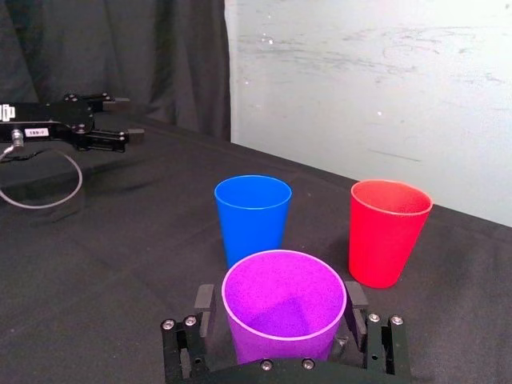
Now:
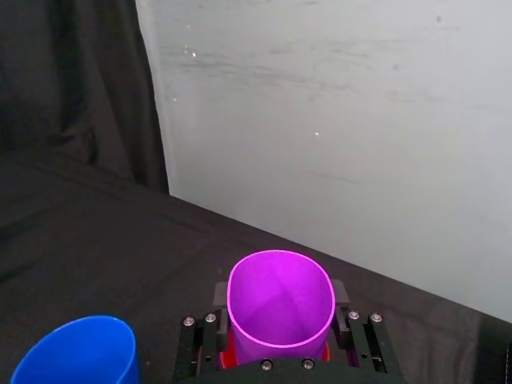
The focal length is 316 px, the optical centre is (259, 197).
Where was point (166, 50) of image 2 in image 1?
[245, 38]
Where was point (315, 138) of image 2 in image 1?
[378, 117]
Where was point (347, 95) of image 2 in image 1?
[413, 77]
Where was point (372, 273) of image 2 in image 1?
[439, 207]
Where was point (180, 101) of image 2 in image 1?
[252, 84]
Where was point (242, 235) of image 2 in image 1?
[323, 177]
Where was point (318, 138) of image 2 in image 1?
[380, 118]
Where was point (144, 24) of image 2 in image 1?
[228, 15]
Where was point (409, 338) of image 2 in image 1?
[475, 245]
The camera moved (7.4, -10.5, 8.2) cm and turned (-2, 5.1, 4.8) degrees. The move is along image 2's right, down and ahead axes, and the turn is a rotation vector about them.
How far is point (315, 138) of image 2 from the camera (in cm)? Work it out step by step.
In image 1: (378, 117)
Lens distortion: small
Corrected for the turn = (378, 117) rotated by (2, -5.1, -4.8) degrees = (341, 99)
Disparity in y = 99 - 138 = -39 px
Pixels from centre = 99 - 197 = -98 px
Depth = (focal length * move down - pixels from centre * move ahead) / disparity = (316 * (-10.5) - (-98) * 8.2) / (-39) = (-3318 - (-803.6)) / (-39) = -2514.4 / (-39) = 64.5 cm
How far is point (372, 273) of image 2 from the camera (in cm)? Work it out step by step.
In image 1: (439, 207)
Lens distortion: small
Corrected for the turn = (439, 207) rotated by (2, -5.1, -4.8) degrees = (403, 182)
Disparity in y = 182 - 273 = -91 px
Pixels from centre = 182 - 197 = -15 px
Depth = (focal length * move down - pixels from centre * move ahead) / disparity = (316 * (-10.5) - (-15) * 8.2) / (-91) = (-3318 - (-123)) / (-91) = -3195 / (-91) = 35.1 cm
